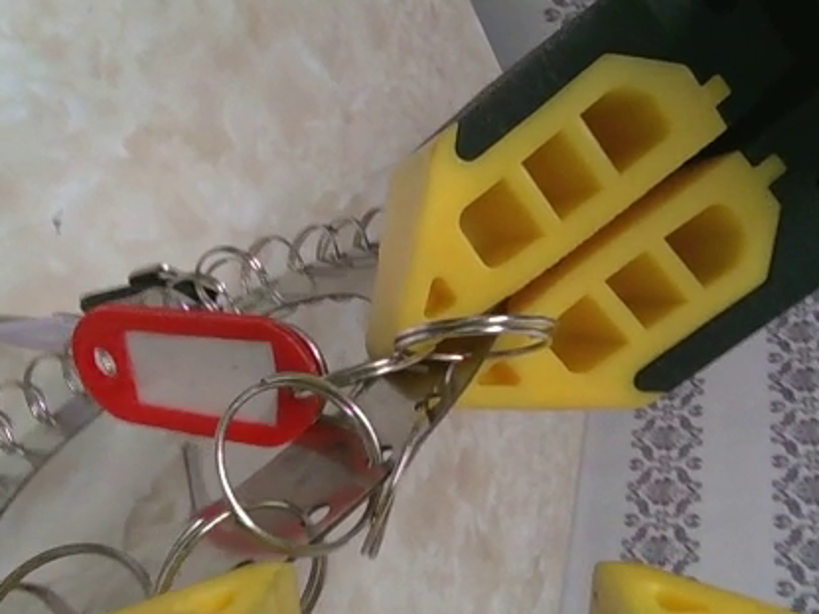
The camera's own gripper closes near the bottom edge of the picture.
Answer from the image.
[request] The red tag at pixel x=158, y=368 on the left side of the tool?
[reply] Yes.
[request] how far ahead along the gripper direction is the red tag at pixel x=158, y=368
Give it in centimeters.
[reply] 4.4
